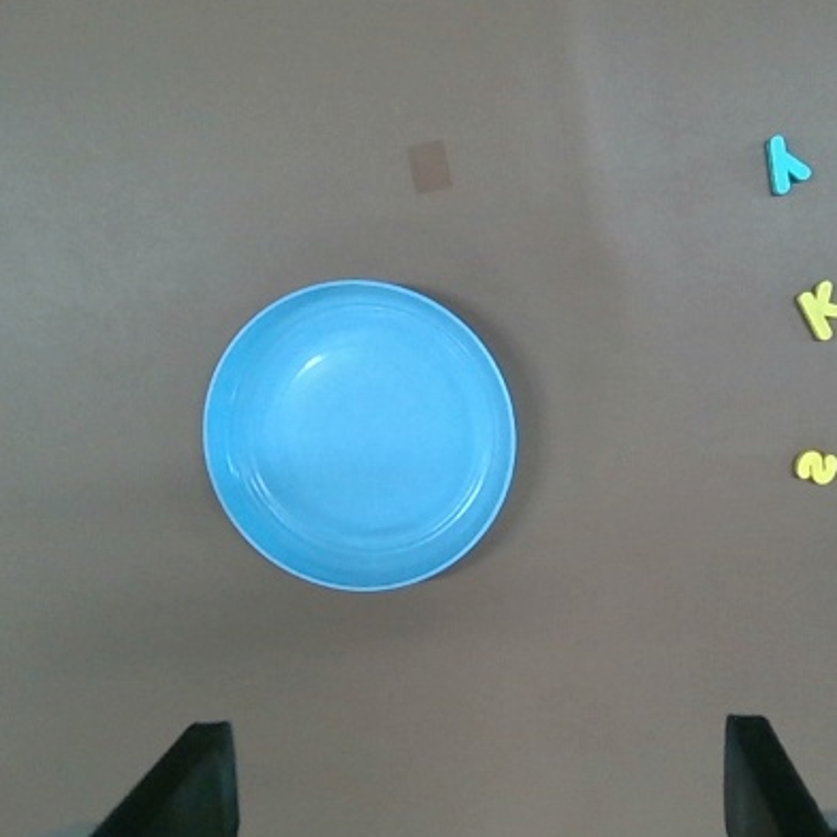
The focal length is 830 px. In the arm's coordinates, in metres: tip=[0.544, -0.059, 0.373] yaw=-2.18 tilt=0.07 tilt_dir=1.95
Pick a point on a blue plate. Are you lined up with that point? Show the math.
Blue plate: pixel (361, 417)
Spot straight below the gripper: (543, 431)
Gap right in the image ≈ -0.117 m
Gap up in the image ≈ 0.012 m
Image right, in the arm's axes = (cos(yaw), sin(yaw)) = (cos(-2.18), sin(-2.18)) = (-0.572, -0.820)
Image up, in the arm's axes = (-sin(yaw), cos(yaw)) = (0.820, -0.572)
Move = gap right × image right + gap up × image up = -0.117 × (-0.572, -0.820) + 0.012 × (0.820, -0.572) = (0.077, 0.089) m
Goal = tip + move = (0.544, -0.059) + (0.077, 0.089) = (0.621, 0.030) m
Length of the move = √(0.077² + 0.089²) = 0.118 m
Lined up (within 0.02 m)? 0.118 ≥ 0.02, so no
